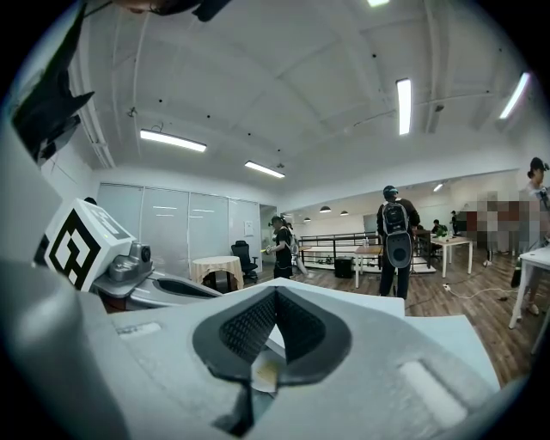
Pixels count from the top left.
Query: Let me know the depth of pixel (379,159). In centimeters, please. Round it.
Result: I'd estimate 271 cm.
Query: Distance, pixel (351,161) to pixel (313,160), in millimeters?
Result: Around 1255 mm.
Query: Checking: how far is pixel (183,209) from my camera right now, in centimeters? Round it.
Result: About 268 cm from the camera.
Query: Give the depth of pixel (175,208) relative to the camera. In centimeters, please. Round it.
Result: Maybe 256 cm.
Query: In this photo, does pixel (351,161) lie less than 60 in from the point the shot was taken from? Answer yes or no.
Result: no
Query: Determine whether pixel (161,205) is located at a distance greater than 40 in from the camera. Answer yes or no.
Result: yes
